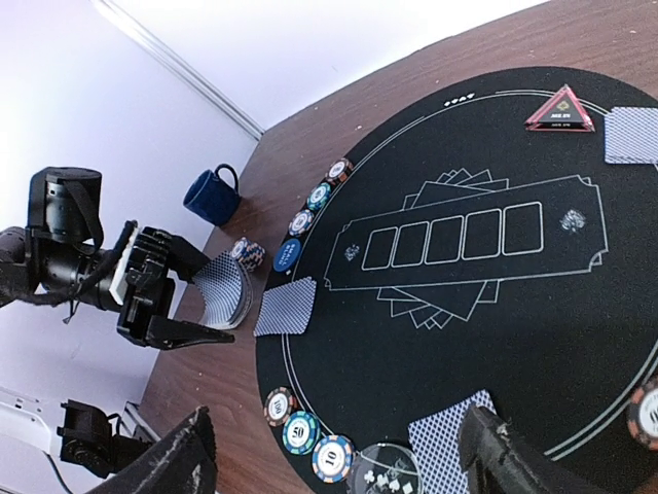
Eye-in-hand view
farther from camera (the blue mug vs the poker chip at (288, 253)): blue mug
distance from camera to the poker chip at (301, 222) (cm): 45.6
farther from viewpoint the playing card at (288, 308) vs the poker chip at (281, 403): playing card
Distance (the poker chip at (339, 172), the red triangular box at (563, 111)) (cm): 28.5
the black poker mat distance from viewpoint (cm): 27.1
